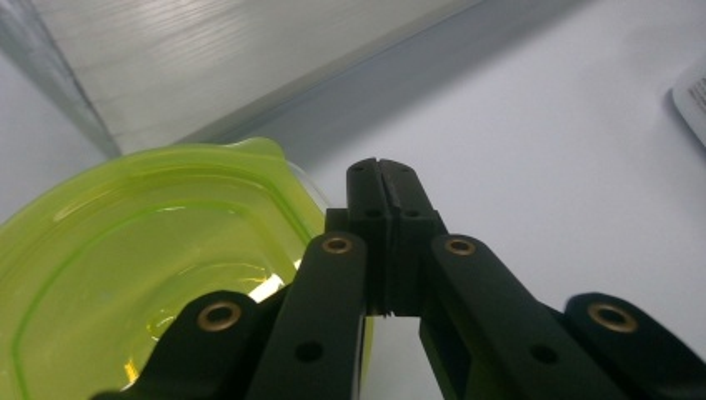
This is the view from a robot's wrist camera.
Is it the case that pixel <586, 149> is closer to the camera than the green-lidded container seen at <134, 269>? no
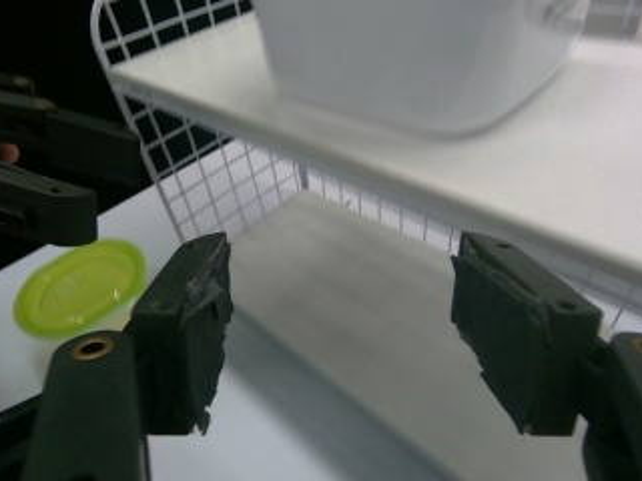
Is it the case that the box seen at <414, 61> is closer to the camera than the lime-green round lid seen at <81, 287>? yes
